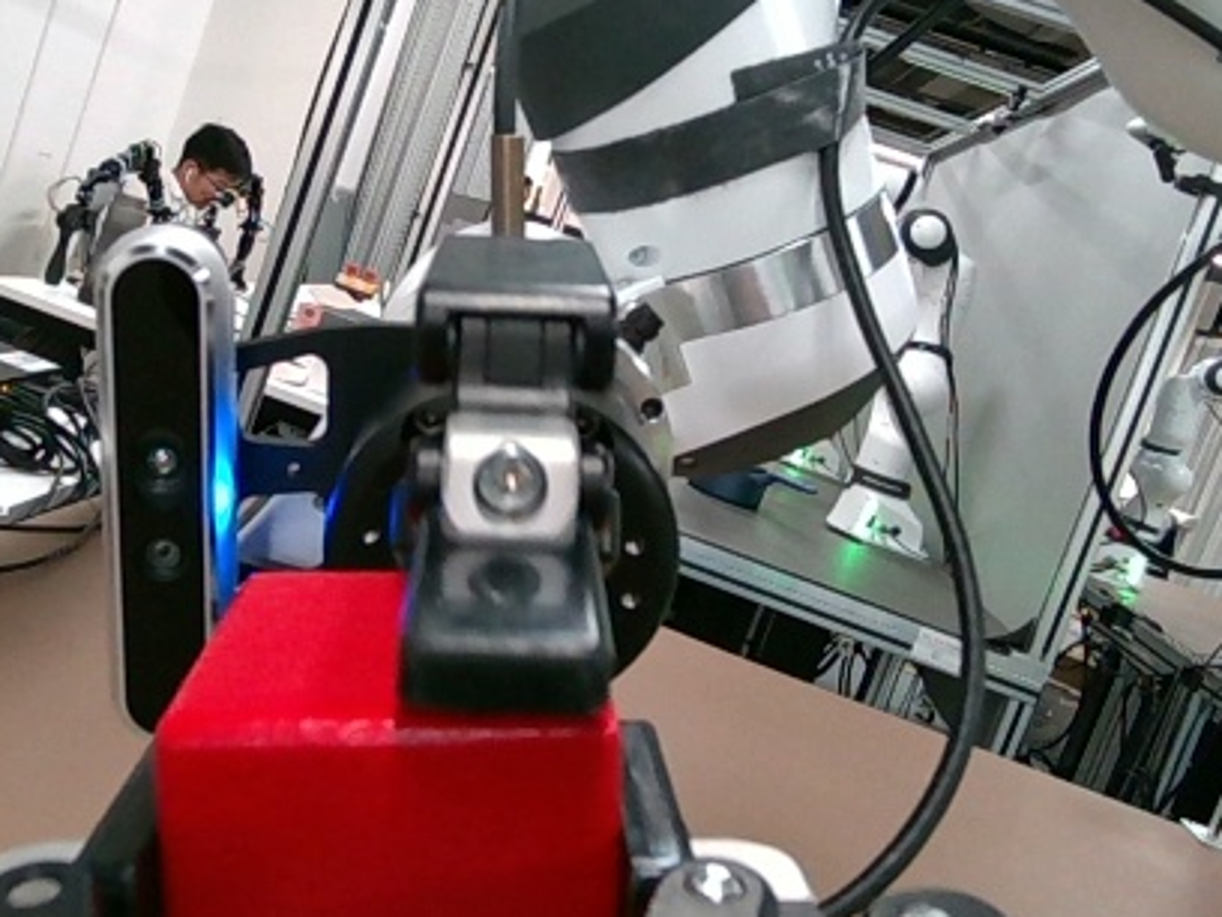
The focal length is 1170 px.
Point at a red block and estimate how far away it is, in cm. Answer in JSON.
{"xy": [390, 876], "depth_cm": 12.0}
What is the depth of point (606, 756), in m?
0.119
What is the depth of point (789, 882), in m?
0.143
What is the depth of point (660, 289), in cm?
38.2
